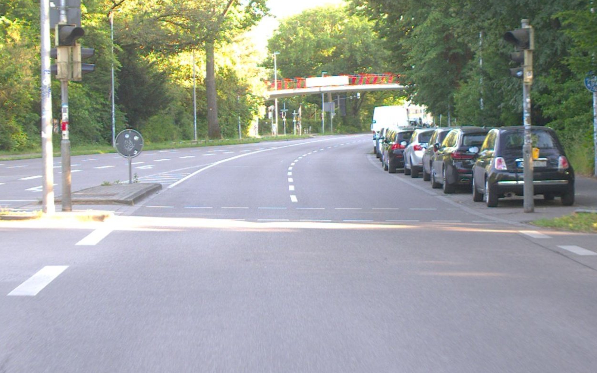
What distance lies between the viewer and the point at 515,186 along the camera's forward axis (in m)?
30.1

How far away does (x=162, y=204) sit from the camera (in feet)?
97.2

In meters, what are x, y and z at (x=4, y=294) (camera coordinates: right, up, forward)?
(-2.61, -0.96, 14.36)

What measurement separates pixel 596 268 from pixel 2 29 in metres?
62.5

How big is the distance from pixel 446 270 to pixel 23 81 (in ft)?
210

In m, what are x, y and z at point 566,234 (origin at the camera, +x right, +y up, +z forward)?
(3.65, -0.65, 22.29)

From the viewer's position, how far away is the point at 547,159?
2983 cm

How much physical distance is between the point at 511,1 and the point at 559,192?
23.6 metres

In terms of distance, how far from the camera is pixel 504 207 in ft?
94.7

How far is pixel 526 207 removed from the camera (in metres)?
28.7

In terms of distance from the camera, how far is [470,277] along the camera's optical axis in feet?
53.3

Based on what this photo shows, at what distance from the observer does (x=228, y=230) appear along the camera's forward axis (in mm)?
22736

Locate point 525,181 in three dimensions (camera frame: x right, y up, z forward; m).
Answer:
(4.14, 0.10, 29.82)

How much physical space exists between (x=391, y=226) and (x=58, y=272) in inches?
322

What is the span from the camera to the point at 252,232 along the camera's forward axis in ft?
72.5

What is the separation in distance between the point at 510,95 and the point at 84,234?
4497 cm

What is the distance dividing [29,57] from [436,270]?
62.6 metres

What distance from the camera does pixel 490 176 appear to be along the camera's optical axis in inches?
1280
